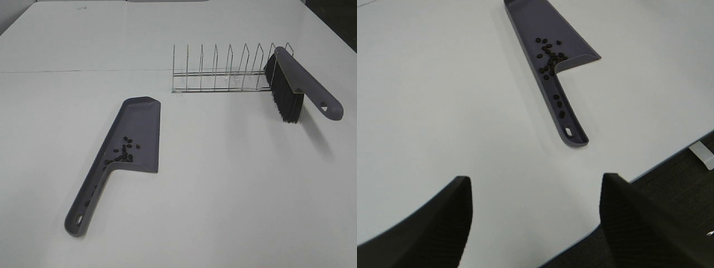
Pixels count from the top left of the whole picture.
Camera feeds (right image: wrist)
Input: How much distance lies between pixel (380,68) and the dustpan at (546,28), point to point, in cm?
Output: 29.5
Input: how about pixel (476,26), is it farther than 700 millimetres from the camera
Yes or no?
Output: no
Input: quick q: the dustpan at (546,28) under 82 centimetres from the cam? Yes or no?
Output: yes
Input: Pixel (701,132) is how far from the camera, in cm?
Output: 36.4
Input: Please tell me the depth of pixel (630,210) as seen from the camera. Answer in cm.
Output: 8.9
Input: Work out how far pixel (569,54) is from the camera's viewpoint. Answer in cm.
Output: 45.4
